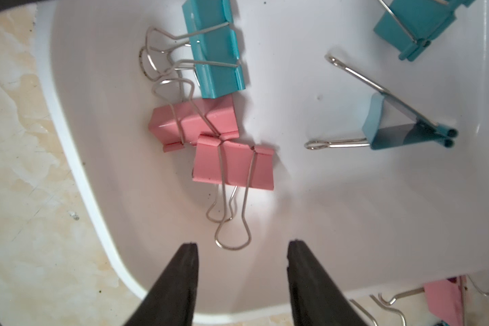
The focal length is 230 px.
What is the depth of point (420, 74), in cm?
15.1
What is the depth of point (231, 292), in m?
0.120
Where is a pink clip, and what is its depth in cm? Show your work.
Position in the image: (236, 152)
Edges: (195, 157), (272, 167)
Apparent size = √((272 - 195)² + (167 - 157)²) = 78 px
Real size ≈ 5.0 cm
Distance = focal length · real size / apparent size = 230 · 5.0 / 78 = 14.7 cm
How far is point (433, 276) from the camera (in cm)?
11.0
